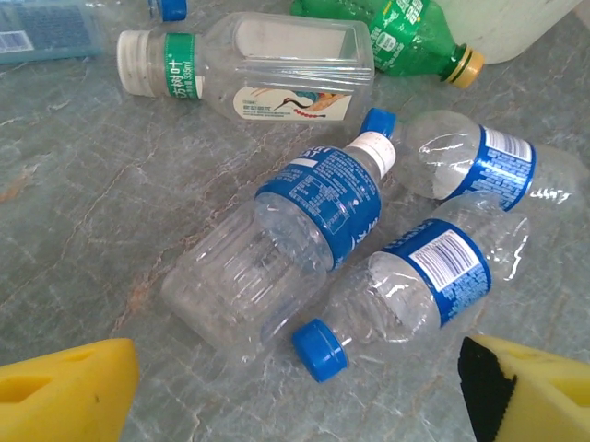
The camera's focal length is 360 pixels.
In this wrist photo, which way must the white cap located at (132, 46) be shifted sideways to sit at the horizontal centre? Right.
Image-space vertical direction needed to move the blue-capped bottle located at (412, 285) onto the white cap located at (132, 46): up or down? Up.
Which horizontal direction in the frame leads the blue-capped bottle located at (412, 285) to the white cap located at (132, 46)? Left.
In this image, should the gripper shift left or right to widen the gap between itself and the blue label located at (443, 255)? Left.
